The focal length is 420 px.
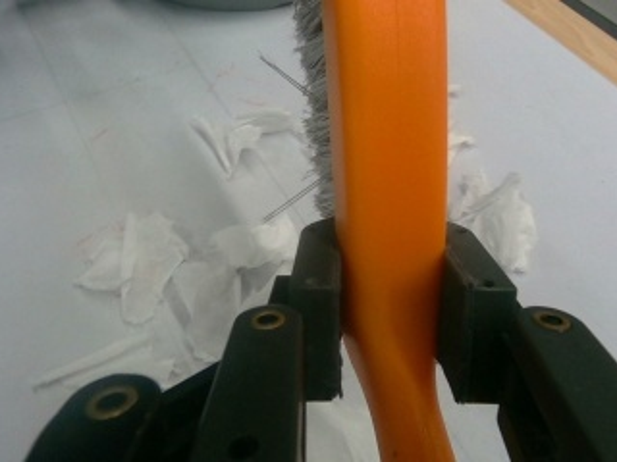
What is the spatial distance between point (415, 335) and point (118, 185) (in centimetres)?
22.8

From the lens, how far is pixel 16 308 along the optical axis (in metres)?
0.222

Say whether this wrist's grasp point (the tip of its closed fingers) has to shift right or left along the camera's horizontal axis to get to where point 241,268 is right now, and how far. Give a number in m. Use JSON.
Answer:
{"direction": "left", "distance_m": 0.054}

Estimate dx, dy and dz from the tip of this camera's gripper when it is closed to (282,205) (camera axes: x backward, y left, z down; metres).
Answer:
(-0.148, 0.034, -0.022)

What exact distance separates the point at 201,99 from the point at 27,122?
4.33 inches

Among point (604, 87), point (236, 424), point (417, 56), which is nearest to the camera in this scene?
point (236, 424)

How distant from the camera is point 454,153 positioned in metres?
0.284

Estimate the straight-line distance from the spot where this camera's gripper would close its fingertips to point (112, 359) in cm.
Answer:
15.9

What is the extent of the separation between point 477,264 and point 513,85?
30.7cm

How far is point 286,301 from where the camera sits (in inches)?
3.39

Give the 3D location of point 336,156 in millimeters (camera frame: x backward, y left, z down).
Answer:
(-88, -6, -16)

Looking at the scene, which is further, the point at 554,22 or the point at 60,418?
the point at 554,22

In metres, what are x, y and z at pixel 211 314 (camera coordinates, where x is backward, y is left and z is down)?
(-0.219, 0.049, 0.043)

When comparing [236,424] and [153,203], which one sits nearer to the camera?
[236,424]

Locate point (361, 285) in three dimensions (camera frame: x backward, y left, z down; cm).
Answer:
(-8.8, -1.1, 1.2)

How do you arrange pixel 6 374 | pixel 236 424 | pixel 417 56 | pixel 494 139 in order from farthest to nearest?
pixel 494 139 > pixel 6 374 > pixel 417 56 > pixel 236 424

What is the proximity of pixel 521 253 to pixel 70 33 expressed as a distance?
0.362m

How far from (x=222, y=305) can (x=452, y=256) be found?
0.520 ft

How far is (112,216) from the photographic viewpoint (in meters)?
0.252

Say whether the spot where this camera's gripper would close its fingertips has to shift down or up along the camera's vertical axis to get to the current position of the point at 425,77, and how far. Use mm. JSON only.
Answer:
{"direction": "up", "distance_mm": 36}

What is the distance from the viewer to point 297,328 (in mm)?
70

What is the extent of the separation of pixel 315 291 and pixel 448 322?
0.029 m

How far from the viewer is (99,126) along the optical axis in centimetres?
28.9

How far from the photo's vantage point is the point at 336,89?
8.2cm

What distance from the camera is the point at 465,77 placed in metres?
0.329

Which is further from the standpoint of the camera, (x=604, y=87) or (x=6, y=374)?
(x=604, y=87)

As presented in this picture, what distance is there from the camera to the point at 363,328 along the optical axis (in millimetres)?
90
